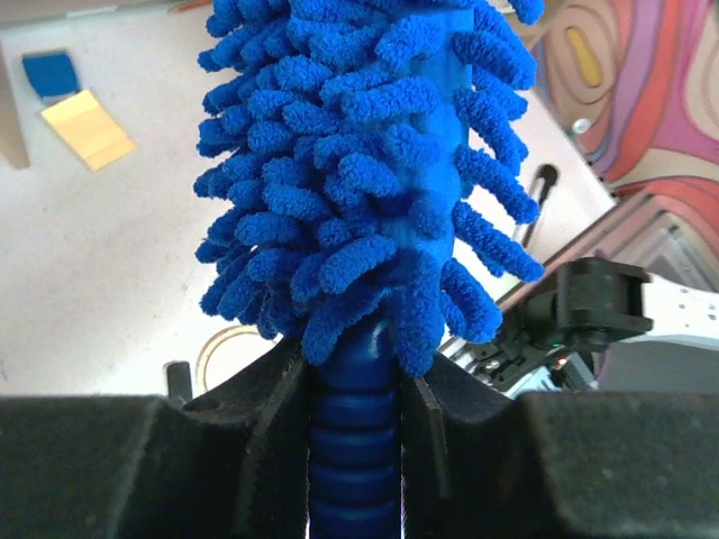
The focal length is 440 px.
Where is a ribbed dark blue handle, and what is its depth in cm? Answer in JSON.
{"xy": [355, 483], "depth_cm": 9.5}
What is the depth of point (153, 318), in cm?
42.6
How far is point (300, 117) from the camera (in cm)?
9.5
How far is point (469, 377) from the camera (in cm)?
9.1
